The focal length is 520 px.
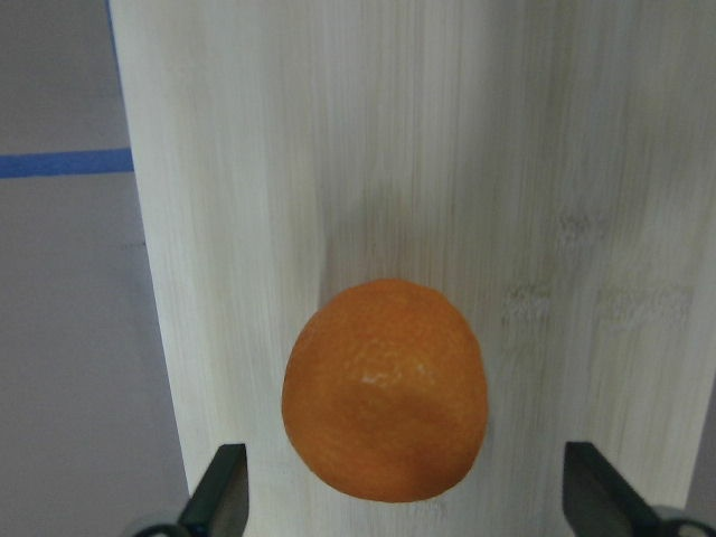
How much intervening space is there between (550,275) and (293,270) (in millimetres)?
87

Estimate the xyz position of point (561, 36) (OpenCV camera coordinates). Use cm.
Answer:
(5.6, -6.5, 14.6)

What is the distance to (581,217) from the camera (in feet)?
0.544

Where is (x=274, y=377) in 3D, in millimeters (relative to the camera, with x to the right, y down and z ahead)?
(-33, 41, 194)

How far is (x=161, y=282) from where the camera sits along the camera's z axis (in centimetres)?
18.2

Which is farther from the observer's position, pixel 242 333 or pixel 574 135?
pixel 242 333

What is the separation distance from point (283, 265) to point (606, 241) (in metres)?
0.107

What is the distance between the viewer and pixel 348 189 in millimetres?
166

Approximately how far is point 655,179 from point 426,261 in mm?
75

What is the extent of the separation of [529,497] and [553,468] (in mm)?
17

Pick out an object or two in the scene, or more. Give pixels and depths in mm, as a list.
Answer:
- small glossy orange (385, 389): 130 mm

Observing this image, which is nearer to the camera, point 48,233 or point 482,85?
point 482,85

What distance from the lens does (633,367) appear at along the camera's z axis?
0.610 feet

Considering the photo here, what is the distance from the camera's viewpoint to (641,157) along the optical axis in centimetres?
15.8

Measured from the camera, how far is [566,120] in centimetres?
15.5

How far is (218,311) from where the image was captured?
0.185m

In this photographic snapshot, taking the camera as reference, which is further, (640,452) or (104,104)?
(640,452)

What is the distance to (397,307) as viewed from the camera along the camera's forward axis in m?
0.145
